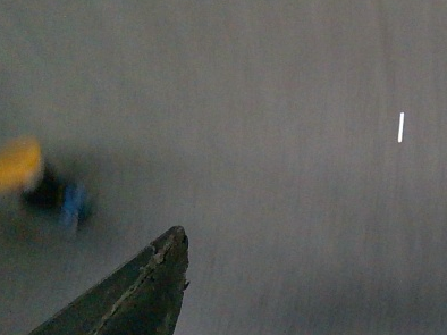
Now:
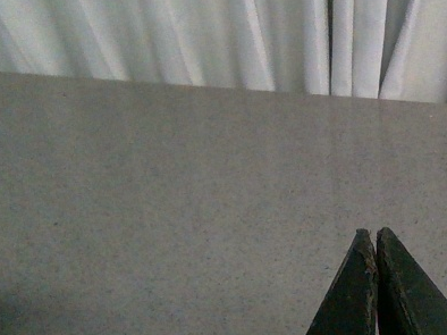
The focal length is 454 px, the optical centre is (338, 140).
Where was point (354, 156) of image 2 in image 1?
out of view
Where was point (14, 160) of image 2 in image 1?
[66, 31]
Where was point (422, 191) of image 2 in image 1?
out of view
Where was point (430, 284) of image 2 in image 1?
on the gripper
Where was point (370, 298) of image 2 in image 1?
on the gripper
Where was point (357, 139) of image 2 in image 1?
out of view
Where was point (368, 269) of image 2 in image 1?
on the gripper
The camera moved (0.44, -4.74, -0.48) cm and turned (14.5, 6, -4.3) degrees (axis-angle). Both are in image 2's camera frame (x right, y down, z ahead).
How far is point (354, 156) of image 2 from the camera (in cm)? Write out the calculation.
Match in image 1: out of view, so can't triangulate
Depth by eye ≈ 53.5 cm
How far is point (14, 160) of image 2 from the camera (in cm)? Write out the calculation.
Match in image 1: (66, 31)
Lens distortion: too large to triangulate
Depth by eye ≈ 54.5 cm
